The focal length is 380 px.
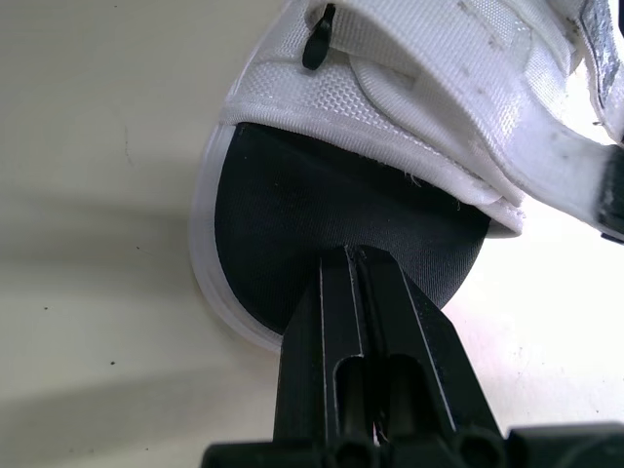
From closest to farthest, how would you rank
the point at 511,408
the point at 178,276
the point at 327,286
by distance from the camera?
the point at 327,286
the point at 178,276
the point at 511,408

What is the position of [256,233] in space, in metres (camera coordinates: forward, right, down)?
(0.095, -0.014, -0.001)

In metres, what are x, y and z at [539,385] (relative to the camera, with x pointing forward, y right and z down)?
(0.164, 0.098, 0.065)

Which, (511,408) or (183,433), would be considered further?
(511,408)

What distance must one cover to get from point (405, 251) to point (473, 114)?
0.039 meters

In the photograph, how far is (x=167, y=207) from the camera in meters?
0.101

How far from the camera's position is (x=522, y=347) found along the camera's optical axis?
16.3 cm

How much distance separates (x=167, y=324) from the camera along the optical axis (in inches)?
3.81

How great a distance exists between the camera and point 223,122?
0.314ft

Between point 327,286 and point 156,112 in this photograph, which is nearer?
point 327,286

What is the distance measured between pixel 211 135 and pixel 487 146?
2.89 inches

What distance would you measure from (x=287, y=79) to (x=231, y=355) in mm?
71

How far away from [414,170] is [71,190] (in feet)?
0.271

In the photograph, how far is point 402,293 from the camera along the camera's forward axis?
7.1 centimetres

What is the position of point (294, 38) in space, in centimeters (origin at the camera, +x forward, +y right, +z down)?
(8.7, -0.4, -4.6)

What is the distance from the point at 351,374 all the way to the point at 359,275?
0.99 inches

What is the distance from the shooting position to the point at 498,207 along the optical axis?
97mm

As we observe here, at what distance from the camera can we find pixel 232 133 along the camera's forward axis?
0.096m

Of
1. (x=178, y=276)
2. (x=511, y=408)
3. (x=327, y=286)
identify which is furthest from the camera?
(x=511, y=408)

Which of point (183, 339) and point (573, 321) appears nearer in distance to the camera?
point (183, 339)

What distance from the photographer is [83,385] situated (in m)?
0.087

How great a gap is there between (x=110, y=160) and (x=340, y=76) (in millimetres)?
61

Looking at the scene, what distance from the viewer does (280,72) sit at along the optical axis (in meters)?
0.090
